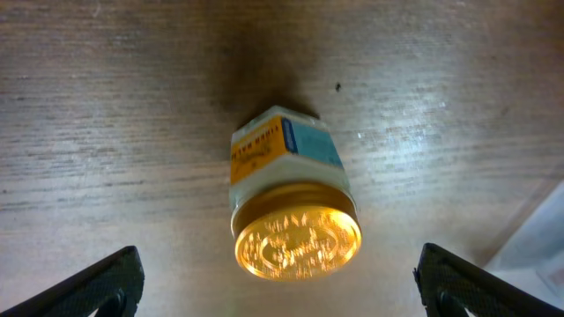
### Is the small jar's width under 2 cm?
No.

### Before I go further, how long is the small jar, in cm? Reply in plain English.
Probably 6.2 cm.

